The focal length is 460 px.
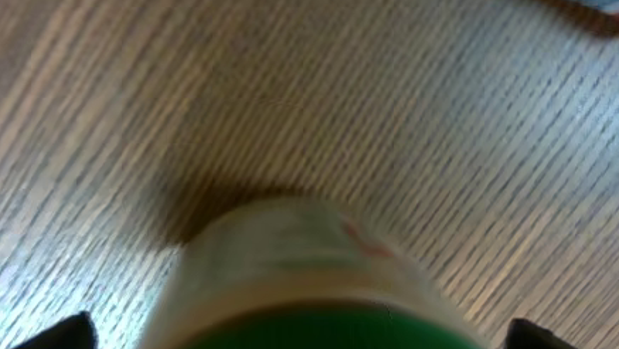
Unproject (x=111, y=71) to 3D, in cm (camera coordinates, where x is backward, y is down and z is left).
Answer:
(-10.7, -2.4, 4.7)

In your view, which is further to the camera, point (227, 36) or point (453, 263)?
point (453, 263)

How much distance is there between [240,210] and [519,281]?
3.29 inches

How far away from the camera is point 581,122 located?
0.410ft

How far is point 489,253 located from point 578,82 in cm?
5.1

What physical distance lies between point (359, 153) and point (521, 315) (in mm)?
72

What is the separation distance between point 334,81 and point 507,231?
65 mm

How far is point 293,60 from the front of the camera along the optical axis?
111 mm

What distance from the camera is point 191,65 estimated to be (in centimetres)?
10.9

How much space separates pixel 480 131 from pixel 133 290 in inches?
3.97

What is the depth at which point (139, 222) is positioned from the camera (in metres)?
0.117

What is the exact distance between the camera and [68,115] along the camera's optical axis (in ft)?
0.355

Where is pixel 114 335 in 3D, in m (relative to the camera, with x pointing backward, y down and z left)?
(-0.123, 0.044, 0.053)

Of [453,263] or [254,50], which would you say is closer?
[254,50]

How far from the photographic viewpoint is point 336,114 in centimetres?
11.6

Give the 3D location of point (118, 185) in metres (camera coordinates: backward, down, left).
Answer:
(-0.114, 0.003, 0.048)

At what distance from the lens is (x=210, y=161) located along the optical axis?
115mm

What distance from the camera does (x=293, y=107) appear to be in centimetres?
11.4

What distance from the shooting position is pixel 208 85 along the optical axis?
11.0 cm
